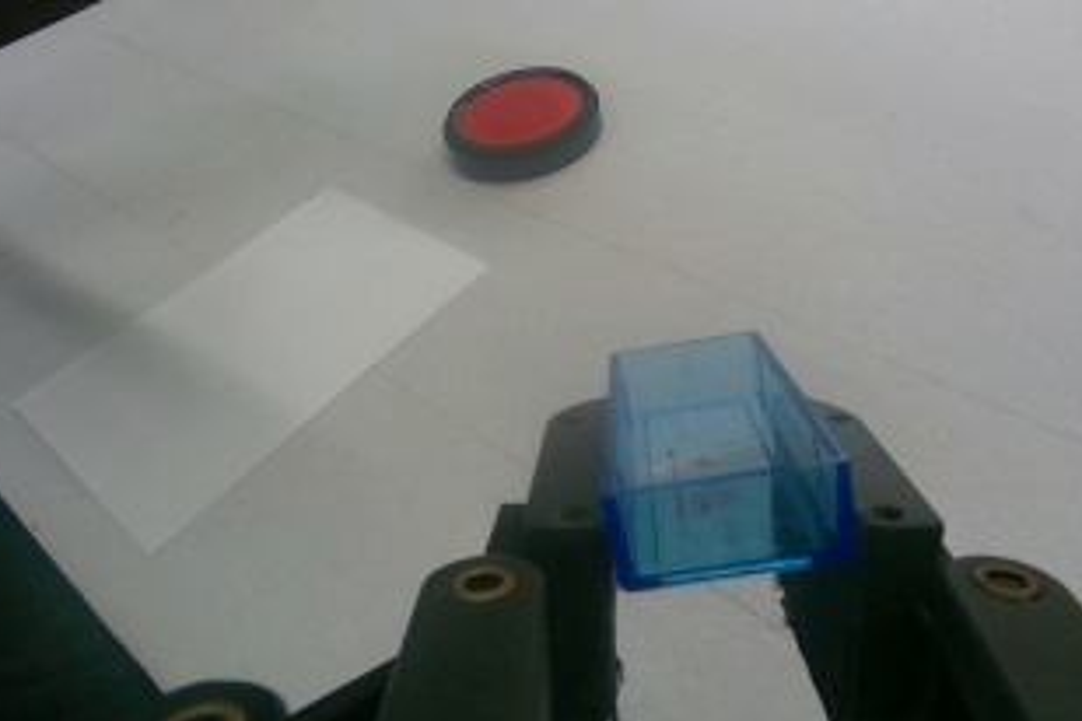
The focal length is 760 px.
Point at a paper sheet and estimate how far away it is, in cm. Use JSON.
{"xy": [246, 358], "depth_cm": 27.5}
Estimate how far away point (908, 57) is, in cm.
33.3
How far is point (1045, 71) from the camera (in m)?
0.312
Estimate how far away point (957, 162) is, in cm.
28.5
